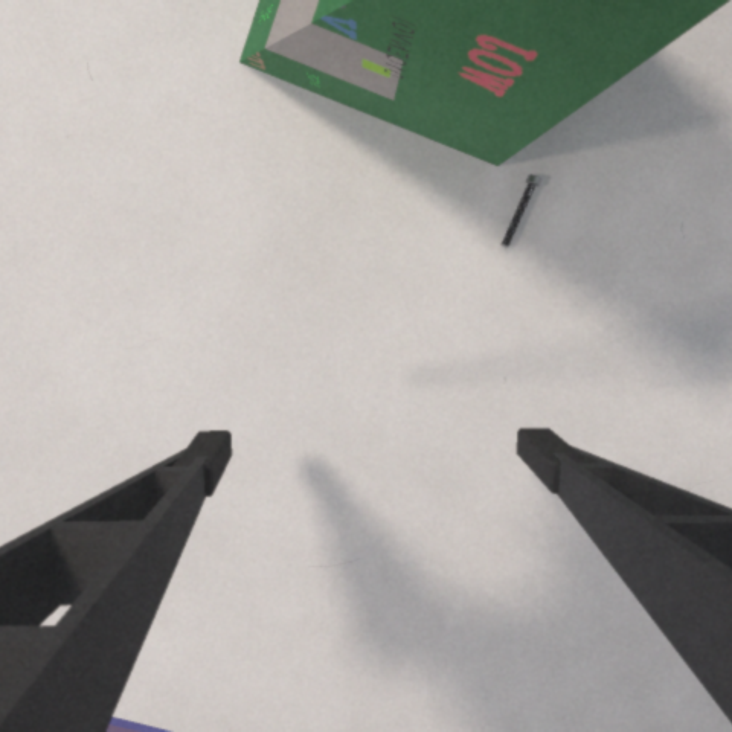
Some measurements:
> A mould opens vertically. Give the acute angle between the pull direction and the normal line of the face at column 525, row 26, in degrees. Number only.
90
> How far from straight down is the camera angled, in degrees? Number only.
10
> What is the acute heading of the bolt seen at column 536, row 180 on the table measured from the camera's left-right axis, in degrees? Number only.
68
